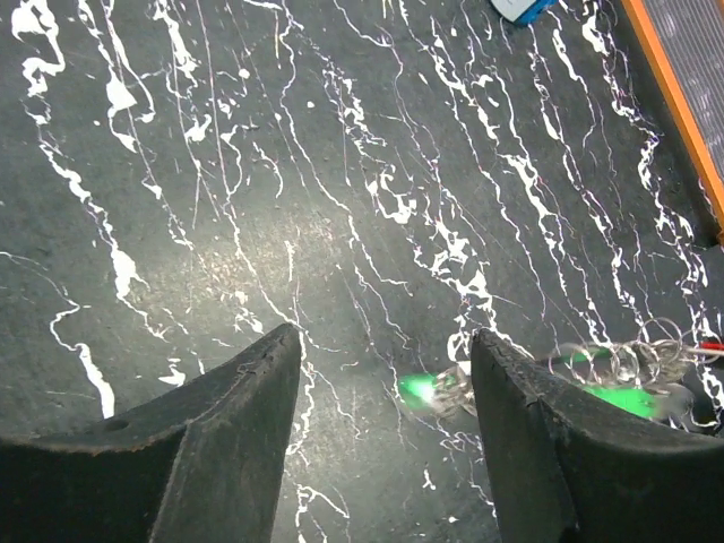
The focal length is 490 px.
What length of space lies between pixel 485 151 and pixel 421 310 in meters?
0.150

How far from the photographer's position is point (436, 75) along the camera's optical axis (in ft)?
1.312

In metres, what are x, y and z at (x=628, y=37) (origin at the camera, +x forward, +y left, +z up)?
(0.500, -0.283, 0.248)

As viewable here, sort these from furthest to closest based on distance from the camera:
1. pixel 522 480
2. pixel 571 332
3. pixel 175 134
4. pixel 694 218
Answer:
pixel 694 218, pixel 571 332, pixel 175 134, pixel 522 480

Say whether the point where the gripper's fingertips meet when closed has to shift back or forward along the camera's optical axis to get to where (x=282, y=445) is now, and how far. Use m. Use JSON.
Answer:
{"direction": "back", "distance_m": 0.022}

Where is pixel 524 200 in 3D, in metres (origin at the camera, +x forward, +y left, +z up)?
(0.414, -0.140, 0.061)

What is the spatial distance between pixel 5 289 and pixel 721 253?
62.9cm

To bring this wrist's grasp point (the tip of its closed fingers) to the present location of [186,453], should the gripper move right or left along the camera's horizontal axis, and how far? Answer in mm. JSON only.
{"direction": "left", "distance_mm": 31}

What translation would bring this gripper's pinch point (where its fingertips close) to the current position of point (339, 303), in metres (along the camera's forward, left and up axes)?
(0.190, 0.022, -0.003)

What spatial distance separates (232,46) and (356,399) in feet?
0.838

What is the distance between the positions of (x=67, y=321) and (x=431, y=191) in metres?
0.257

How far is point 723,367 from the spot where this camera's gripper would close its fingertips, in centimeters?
18.1

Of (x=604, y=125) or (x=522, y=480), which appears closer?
(x=522, y=480)

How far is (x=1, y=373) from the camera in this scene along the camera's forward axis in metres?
0.265

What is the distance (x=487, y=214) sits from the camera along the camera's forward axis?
397 mm

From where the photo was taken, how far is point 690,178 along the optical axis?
1.655 ft

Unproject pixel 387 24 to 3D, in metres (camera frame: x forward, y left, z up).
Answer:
(0.389, -0.021, 0.197)

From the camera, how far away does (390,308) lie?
35.3 centimetres

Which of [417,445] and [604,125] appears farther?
[604,125]

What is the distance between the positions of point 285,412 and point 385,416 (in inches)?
8.71

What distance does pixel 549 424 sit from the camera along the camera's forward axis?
0.075 meters

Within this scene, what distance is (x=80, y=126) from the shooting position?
0.977 ft

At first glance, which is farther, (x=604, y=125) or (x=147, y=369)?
(x=604, y=125)

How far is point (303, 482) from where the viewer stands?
312 mm

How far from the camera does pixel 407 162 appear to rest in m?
0.377

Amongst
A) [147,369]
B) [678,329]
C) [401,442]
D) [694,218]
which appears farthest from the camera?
[694,218]

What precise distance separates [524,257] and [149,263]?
284 mm
